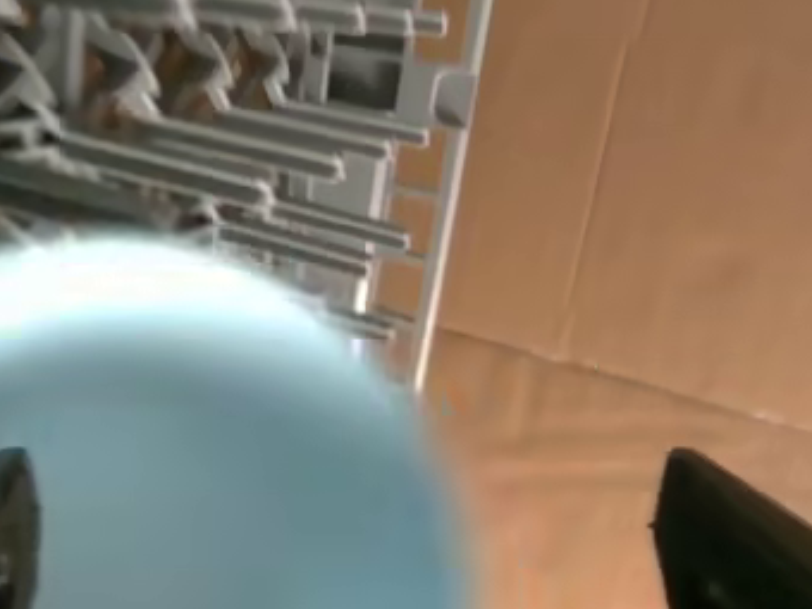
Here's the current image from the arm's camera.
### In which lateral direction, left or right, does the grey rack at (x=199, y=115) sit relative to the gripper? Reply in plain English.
The lateral correction needed for the grey rack at (x=199, y=115) is to the left.

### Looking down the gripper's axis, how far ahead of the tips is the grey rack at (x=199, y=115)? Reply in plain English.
For the fingertips to be even with the grey rack at (x=199, y=115), the arm must advance 9.3 inches.

